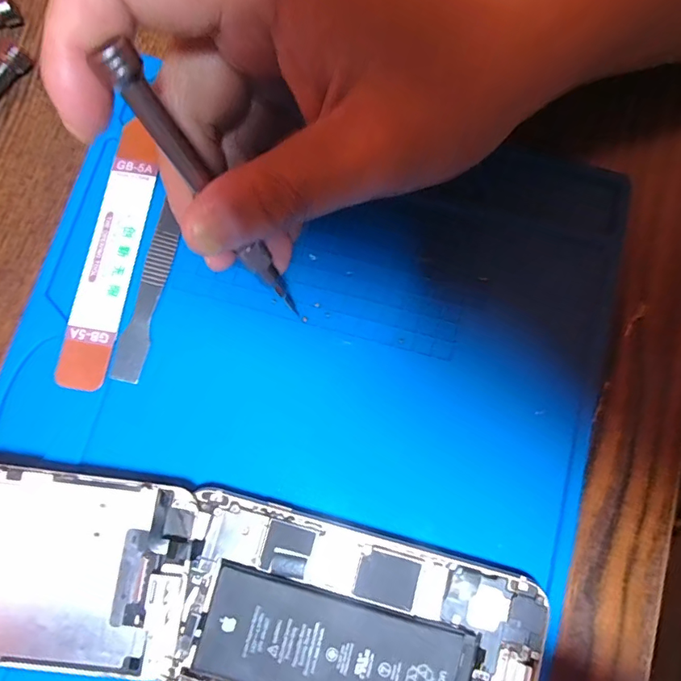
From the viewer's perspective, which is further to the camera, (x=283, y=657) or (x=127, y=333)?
(x=127, y=333)

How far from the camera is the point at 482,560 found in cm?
17.4

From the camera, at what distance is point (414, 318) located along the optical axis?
0.191 metres

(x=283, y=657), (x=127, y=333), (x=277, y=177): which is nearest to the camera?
(x=277, y=177)

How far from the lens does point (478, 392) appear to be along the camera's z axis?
0.187 metres

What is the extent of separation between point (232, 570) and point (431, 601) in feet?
0.238

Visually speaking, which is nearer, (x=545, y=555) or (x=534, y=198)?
(x=545, y=555)

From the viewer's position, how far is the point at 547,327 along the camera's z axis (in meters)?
0.192

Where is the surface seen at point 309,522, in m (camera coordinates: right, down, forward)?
(-0.011, 0.067, 0.171)

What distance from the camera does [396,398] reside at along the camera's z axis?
18.8 cm

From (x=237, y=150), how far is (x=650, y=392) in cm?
18.5

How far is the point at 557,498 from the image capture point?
18.1cm

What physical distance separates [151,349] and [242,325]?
0.122 ft

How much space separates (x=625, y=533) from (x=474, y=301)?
0.106 metres

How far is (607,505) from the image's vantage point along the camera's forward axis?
7.13 inches

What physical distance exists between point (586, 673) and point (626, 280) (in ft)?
0.498

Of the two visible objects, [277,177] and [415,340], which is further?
[415,340]

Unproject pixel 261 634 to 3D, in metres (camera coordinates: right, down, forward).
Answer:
(-0.028, 0.104, 0.165)

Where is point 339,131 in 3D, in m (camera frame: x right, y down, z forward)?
(0.000, -0.057, 0.127)

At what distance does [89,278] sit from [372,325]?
117 mm

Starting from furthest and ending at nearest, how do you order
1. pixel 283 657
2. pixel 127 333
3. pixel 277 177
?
pixel 127 333 → pixel 283 657 → pixel 277 177

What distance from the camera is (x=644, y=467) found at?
18.4cm

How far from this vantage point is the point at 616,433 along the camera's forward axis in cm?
18.6
